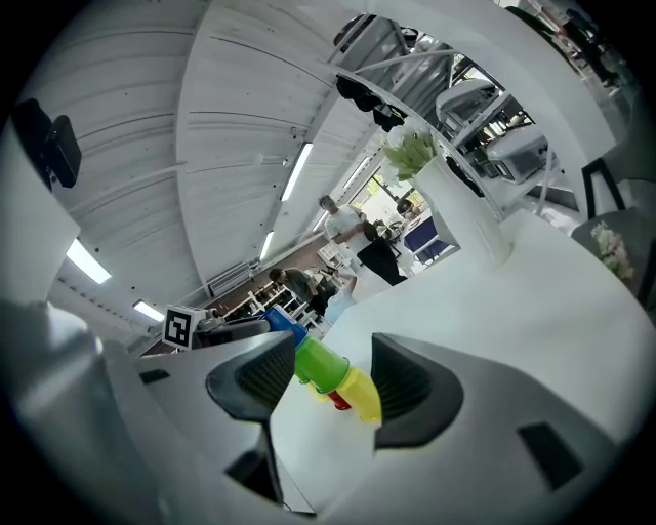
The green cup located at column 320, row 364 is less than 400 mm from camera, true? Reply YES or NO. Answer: YES.
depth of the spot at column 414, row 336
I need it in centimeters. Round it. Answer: The spot at column 414, row 336 sits about 27 cm away.
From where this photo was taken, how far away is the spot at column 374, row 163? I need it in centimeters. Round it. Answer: Somewhere near 412 cm.
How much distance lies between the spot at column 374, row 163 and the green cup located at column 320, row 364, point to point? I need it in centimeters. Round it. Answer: Just about 509 cm.
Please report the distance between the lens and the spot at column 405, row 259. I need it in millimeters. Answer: That's 3201 mm.
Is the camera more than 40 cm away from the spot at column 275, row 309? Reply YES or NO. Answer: NO.
